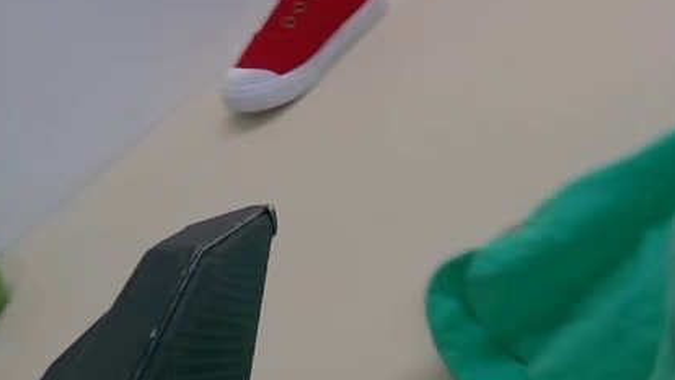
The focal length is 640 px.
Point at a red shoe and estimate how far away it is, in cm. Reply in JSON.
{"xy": [304, 30], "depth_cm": 49.8}
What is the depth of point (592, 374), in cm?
18.6
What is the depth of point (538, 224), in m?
0.23
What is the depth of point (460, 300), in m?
0.25
